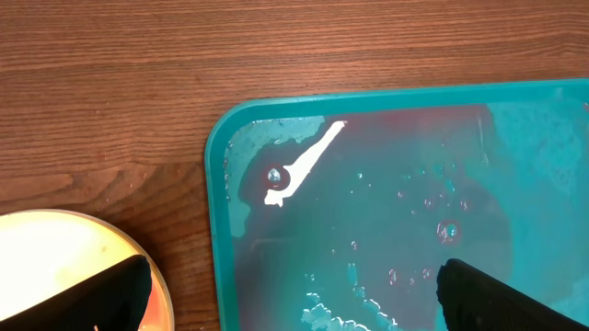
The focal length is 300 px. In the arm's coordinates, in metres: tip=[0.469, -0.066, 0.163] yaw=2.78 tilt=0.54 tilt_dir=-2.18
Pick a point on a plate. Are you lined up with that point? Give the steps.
Plate: at (55, 262)
Where the gripper would land: (266, 217)
Offset right in the image ≈ -0.160 m
Offset up in the image ≈ -0.033 m
Image right, in the arm's axes = (cos(yaw), sin(yaw)) = (cos(2.78), sin(2.78)) = (-0.935, 0.354)
Image up, in the arm's axes = (-sin(yaw), cos(yaw)) = (-0.354, -0.935)
Move = offset right × image right + offset up × image up = -0.160 × (-0.935, 0.354) + (-0.033) × (-0.354, -0.935) = (0.161, -0.026) m
New position = tip + move = (0.469, -0.066) + (0.161, -0.026) = (0.630, -0.092) m
Distance to move = √(0.161² + (-0.026)²) = 0.163 m
Lined up (within 0.02 m)? 0.163 ≥ 0.02, so no
